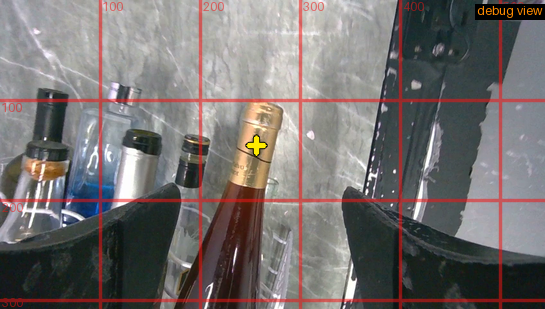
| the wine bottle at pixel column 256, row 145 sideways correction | 0.006 meters to the left |
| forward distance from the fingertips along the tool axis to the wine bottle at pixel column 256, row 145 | 0.050 meters |
